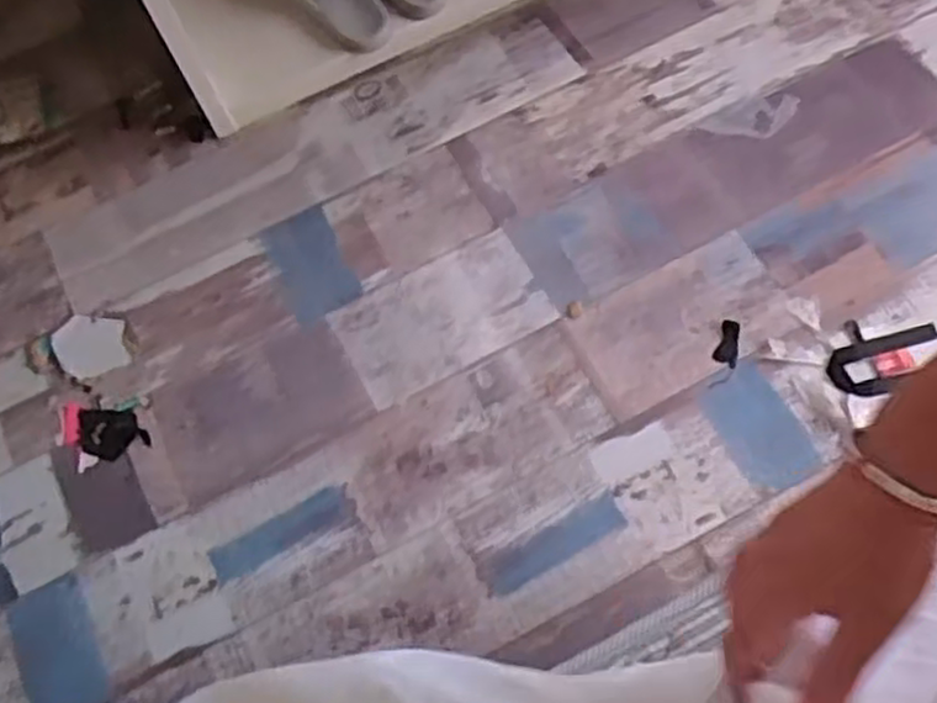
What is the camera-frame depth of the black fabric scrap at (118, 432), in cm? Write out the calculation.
Edges: (77, 440), (151, 440)
Physical size across the view ~ 10.0 cm
Size in the image = 151 - 77 = 74 px
Focal length ~ 880 px
Depth = focal length * physical size / size in the image = 880 * 10.0 / 74 = 118.9 cm
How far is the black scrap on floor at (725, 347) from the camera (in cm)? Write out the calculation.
Edges: (735, 321), (722, 364)
Physical size across the view ~ 6.1 cm
Size in the image = sqrt((735 - 722)**2 + (364 - 321)**2) = 45 px
Depth = focal length * physical size / size in the image = 880 * 6.1 / 45 = 119.3 cm
